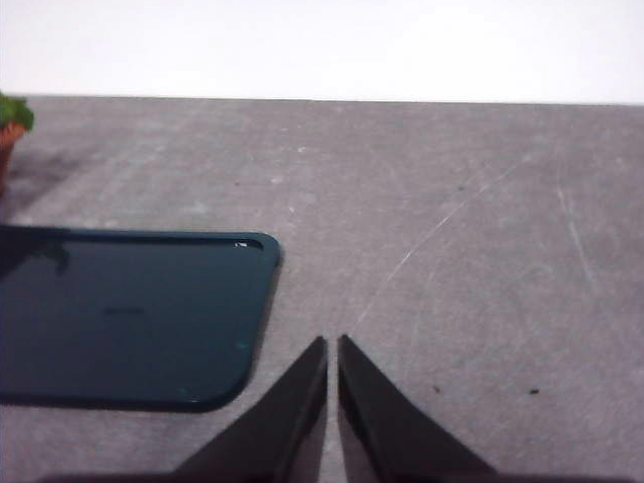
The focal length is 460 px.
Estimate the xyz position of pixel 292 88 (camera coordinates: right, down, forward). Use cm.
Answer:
(-4.6, -23.9, 71.3)

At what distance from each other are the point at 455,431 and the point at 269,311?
0.137 metres

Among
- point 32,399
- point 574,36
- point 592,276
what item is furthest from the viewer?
point 574,36

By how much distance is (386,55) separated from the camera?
2.209 feet

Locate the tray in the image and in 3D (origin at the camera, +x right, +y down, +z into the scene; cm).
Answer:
[119, 313], at (-13.2, 4.7, 30.3)

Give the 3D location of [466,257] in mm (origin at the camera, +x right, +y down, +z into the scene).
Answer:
(114, 13, 358)

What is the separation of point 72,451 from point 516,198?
1.321 feet

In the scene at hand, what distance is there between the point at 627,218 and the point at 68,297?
460mm

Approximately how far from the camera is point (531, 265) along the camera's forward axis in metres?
0.348

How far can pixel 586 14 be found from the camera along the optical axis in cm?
61.5

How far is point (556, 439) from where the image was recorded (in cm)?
22.7

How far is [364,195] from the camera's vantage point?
1.472ft

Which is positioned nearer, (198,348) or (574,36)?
(198,348)

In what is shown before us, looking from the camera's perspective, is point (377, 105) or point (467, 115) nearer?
point (467, 115)

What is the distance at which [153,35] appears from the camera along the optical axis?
0.687 meters

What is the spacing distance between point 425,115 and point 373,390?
0.613 metres

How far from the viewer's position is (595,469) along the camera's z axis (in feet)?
0.701

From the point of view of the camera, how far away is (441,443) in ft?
0.235
